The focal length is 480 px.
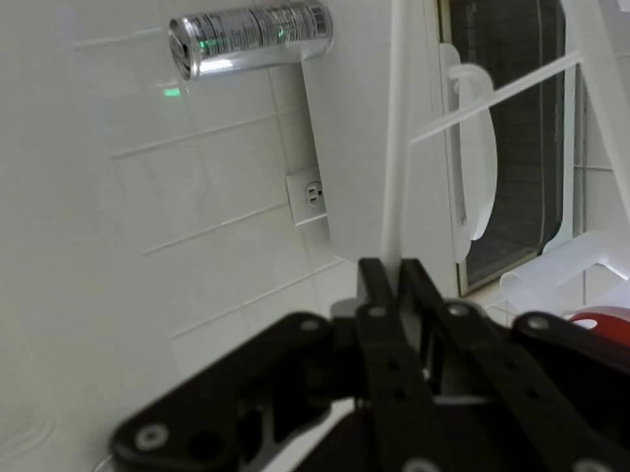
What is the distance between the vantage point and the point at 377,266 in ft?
0.524

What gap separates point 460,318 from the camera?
0.125m

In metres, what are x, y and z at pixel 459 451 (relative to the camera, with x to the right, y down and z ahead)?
(0.025, 0.037, 0.083)

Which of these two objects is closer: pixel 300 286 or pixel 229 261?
pixel 229 261

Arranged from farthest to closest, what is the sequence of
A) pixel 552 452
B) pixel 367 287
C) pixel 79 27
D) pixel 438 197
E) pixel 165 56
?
pixel 165 56, pixel 79 27, pixel 438 197, pixel 367 287, pixel 552 452

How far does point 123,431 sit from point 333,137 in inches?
20.04

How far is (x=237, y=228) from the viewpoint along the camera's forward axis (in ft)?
2.002

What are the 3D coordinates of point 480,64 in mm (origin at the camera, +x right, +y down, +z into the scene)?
(184, -191, 539)

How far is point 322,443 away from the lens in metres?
0.086

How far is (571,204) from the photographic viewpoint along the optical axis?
528mm

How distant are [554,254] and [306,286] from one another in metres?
0.333

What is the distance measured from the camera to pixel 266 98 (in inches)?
23.44

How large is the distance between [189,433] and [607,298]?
39.0 cm

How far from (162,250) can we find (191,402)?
502mm

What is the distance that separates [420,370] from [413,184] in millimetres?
388

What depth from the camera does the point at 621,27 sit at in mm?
459

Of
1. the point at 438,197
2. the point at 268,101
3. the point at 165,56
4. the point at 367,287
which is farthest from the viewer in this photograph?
the point at 268,101

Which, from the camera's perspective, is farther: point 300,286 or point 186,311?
point 300,286

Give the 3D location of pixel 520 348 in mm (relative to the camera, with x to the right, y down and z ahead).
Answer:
(44, 24, 104)

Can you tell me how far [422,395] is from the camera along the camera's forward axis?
89 mm

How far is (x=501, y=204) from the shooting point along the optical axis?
55.8 centimetres

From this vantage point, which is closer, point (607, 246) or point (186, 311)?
point (607, 246)

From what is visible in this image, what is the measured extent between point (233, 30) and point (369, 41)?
0.128 metres
